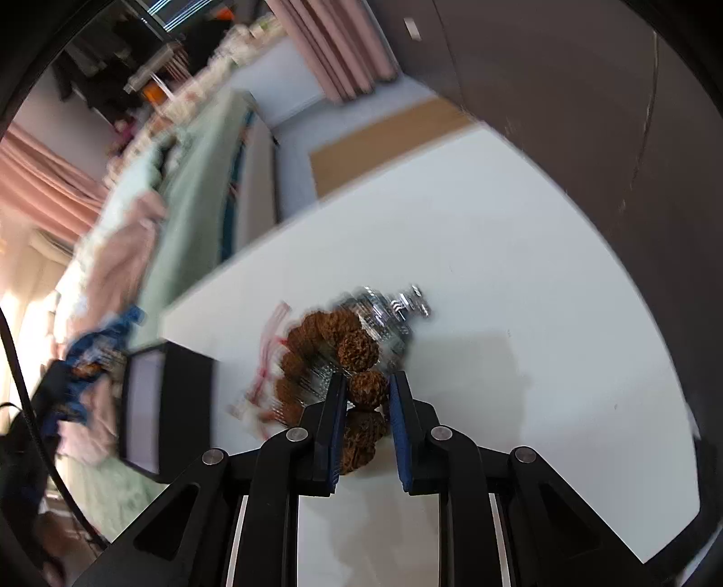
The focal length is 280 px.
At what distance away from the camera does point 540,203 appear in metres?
0.16

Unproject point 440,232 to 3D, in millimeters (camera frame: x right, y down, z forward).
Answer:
(52, -54, 182)

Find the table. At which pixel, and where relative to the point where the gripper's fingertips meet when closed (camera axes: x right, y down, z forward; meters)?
(497, 271), offset (0.080, -0.061, 0.027)

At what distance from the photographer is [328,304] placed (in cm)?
20.0

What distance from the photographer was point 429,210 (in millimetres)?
193

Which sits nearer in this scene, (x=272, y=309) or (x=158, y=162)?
(x=272, y=309)

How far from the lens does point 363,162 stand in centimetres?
94.8

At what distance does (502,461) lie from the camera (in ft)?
0.22

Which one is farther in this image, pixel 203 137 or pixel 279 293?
pixel 203 137

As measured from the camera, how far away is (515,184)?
0.553 feet

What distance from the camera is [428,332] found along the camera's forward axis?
0.532 feet

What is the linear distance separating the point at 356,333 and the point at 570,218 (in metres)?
0.16

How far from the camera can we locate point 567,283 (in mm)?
133

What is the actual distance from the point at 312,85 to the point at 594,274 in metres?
1.68

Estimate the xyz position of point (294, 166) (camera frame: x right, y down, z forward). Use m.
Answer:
(-0.330, -0.676, 1.147)

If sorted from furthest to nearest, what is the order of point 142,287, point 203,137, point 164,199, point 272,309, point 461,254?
point 203,137
point 164,199
point 142,287
point 272,309
point 461,254

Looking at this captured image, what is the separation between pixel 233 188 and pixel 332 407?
0.80 m

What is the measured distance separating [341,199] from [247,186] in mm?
676

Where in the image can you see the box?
[154, 398]
